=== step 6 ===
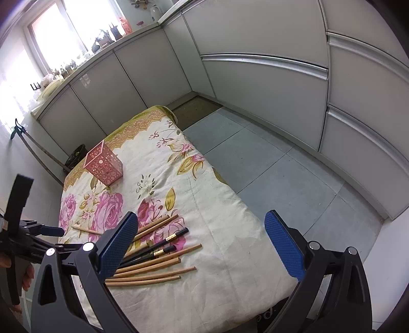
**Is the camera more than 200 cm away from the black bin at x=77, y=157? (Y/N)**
N

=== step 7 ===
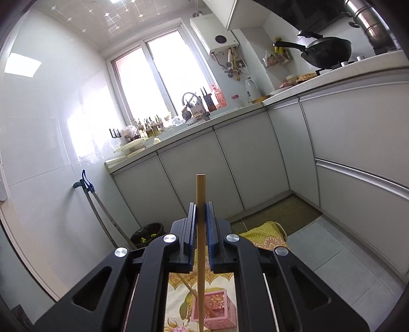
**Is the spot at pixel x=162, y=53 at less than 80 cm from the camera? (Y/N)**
N

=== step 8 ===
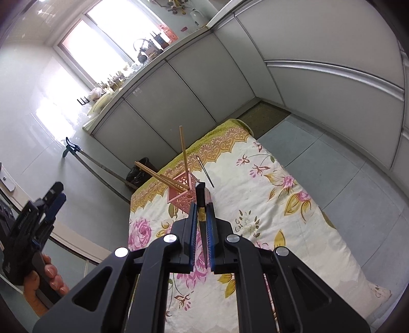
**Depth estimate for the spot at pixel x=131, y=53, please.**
About 124.9 cm

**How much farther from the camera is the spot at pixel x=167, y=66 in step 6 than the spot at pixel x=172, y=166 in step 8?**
34.2 cm

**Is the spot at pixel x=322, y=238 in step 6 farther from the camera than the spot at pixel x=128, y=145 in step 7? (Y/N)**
N

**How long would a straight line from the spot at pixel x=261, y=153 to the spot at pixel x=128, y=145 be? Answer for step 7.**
About 100.7 cm

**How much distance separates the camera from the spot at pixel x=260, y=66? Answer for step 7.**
About 113.4 cm

